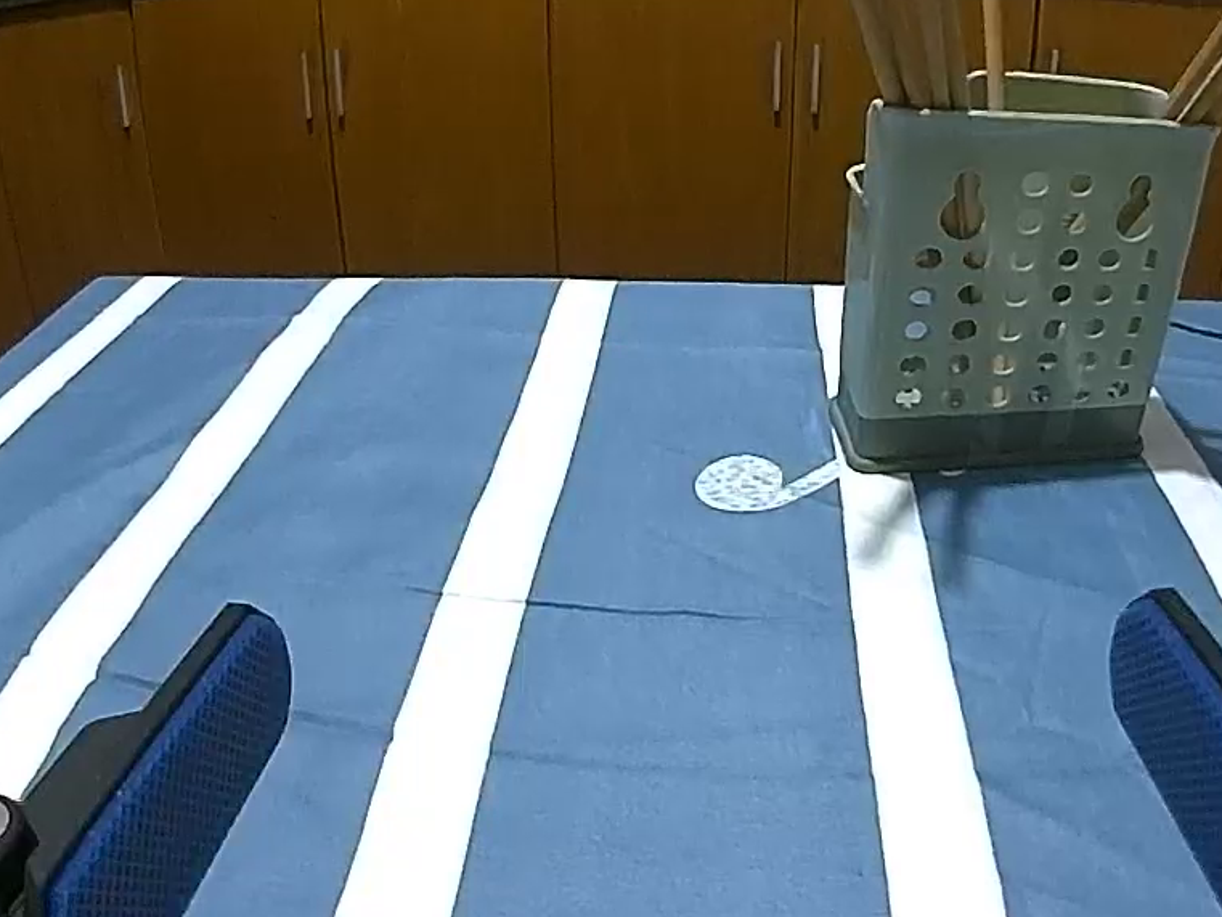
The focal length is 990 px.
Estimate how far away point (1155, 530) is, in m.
0.333
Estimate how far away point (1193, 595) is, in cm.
30.0
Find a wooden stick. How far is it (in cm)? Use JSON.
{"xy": [869, 7], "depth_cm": 28.5}
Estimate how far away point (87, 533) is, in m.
0.311
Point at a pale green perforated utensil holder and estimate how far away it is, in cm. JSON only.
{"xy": [1012, 246], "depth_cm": 33.4}
